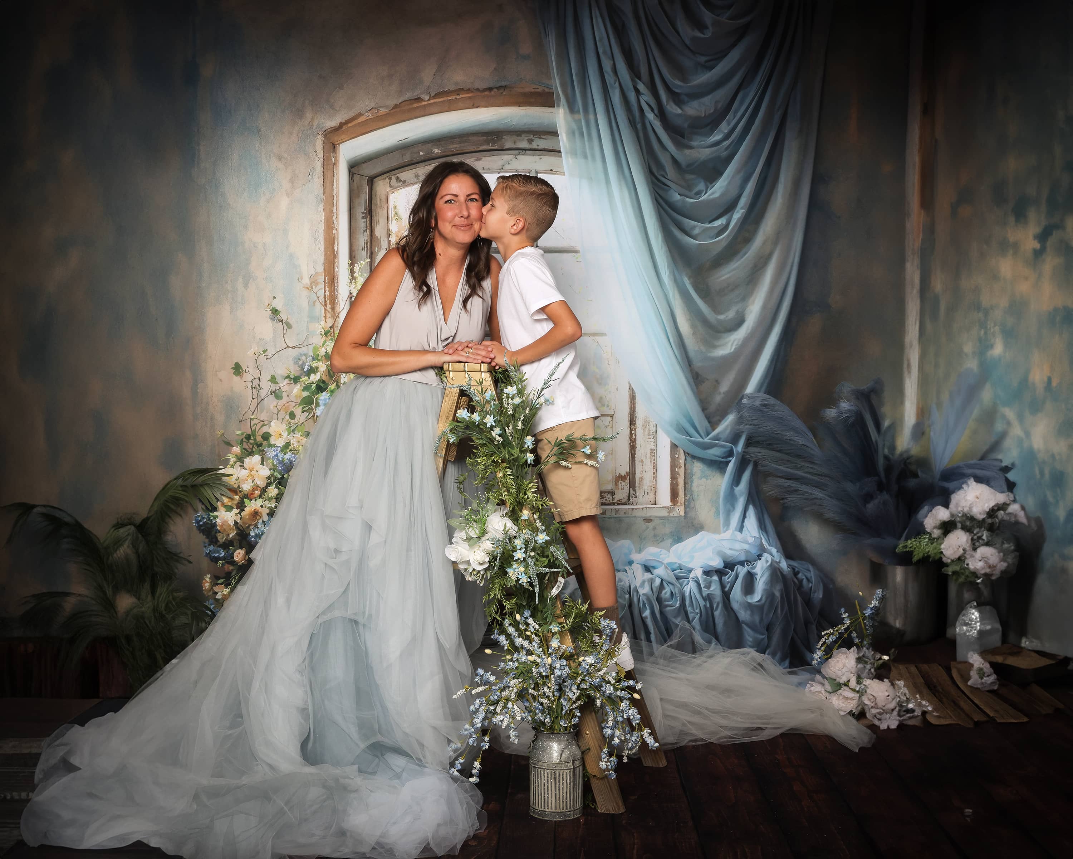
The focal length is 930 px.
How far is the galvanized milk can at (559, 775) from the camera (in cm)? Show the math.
Endpoints: (556, 732), (556, 820)
True size ≈ 22.4 cm
Size in the image = 820 − 732 = 88 px
Distance from the camera = focal length × true size / size in the image = 930 × 22.4 / 88 = 236.7 cm
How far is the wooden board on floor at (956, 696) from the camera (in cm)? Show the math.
Endpoints: (920, 664), (974, 723)
True size ≈ 27.6 cm
Size in the image = √((974 − 920)² + (723 − 664)²) = 80 px
Distance from the camera = focal length × true size / size in the image = 930 × 27.6 / 80 = 320.9 cm
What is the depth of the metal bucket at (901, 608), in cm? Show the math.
Endpoints: (894, 565), (894, 646)
True size ≈ 33.3 cm
Size in the image = 646 − 565 = 81 px
Distance from the camera = focal length × true size / size in the image = 930 × 33.3 / 81 = 382.3 cm
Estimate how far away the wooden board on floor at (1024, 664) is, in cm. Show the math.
Endpoints: (979, 652), (1066, 672)
True size ≈ 31.8 cm
Size in the image = √((1066 − 979)² + (672 − 652)²) = 89 px
Distance from the camera = focal length × true size / size in the image = 930 × 31.8 / 89 = 332.3 cm
